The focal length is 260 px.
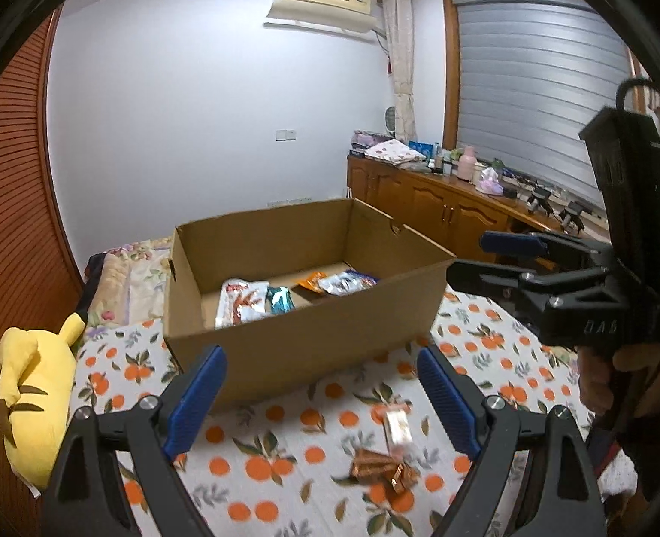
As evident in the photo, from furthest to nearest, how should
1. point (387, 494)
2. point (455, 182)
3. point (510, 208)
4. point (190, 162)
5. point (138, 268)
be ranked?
point (190, 162) → point (455, 182) → point (510, 208) → point (138, 268) → point (387, 494)

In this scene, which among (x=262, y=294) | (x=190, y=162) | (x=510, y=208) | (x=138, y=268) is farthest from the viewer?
(x=190, y=162)

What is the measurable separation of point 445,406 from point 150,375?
1.074 ft

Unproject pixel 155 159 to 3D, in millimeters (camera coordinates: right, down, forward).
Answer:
(-1255, -805, 1493)

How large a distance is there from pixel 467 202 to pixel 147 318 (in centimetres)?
160.4

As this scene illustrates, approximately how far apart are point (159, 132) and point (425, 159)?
1966 mm

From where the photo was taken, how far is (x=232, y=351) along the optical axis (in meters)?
0.193

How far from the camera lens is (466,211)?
53.14 inches

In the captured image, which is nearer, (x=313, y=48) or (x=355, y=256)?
(x=355, y=256)

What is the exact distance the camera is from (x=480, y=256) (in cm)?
133.9

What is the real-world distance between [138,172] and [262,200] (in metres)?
1.064

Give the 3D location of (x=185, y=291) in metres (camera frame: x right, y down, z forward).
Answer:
(-0.174, 0.027, 0.284)

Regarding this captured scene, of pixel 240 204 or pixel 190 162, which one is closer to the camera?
pixel 190 162

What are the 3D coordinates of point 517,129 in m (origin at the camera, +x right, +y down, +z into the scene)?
(1.245, -0.922, 1.235)

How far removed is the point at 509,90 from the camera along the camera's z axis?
115.7 cm

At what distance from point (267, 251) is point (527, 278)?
380mm

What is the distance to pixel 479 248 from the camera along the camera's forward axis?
1329mm

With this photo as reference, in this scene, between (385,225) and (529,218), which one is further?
(529,218)

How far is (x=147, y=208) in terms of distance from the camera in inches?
63.97

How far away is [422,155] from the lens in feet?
5.863

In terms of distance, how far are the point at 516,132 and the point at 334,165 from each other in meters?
1.571

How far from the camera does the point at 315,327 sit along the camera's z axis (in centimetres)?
22.2

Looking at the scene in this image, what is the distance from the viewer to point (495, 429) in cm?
5.6
